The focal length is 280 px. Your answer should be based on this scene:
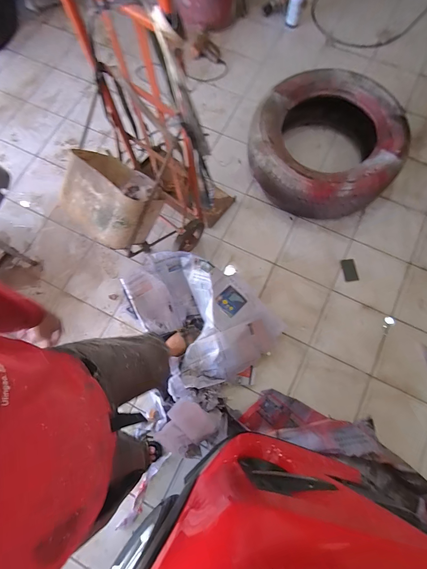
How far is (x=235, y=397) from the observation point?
122.5 cm

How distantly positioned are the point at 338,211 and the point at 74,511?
4.693 ft

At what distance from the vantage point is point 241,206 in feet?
4.83

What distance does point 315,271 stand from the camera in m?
1.38

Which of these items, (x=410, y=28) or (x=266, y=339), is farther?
(x=410, y=28)

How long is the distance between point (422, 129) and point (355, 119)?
38.3 cm

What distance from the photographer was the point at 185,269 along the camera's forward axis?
4.324ft

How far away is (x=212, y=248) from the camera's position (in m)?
1.40

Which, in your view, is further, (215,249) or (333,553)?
(215,249)

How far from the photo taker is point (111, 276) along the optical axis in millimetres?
1387

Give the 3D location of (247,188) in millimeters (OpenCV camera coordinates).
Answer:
(186, -529, 1538)

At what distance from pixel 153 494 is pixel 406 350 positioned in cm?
127.5

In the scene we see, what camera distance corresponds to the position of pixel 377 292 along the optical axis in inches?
53.49

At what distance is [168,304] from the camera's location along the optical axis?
1317mm

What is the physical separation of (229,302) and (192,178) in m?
0.54

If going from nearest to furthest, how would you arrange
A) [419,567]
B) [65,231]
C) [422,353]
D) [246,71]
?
[419,567], [422,353], [65,231], [246,71]

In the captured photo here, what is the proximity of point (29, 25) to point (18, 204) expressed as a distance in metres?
1.25

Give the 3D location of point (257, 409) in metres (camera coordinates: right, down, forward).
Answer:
(0.185, 0.532, 1.181)

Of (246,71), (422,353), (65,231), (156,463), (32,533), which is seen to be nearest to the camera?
(32,533)

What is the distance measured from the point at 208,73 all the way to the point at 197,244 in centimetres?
114.8

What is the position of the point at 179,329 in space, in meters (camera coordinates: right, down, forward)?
(-0.158, 0.208, 1.291)

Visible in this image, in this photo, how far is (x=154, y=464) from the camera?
3.730 ft

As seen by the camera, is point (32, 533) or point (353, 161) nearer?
point (32, 533)
